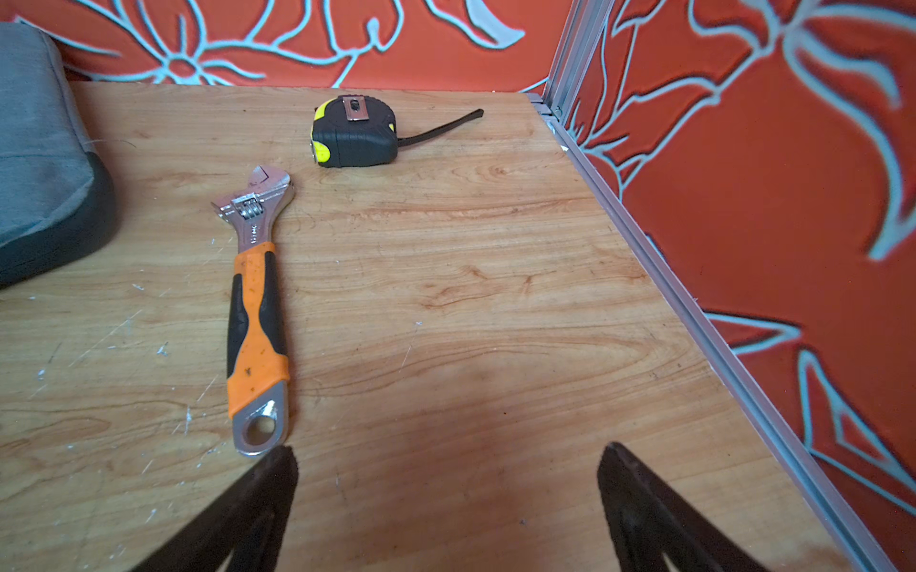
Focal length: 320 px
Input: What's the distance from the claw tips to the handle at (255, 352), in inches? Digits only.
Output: 5.2
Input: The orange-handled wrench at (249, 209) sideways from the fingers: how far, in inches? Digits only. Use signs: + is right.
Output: -5.9
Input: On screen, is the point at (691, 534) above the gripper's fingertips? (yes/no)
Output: no
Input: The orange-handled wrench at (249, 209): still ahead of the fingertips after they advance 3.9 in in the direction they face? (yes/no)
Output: yes
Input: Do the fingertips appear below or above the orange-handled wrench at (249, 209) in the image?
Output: below
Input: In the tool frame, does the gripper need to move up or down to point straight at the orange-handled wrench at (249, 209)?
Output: up
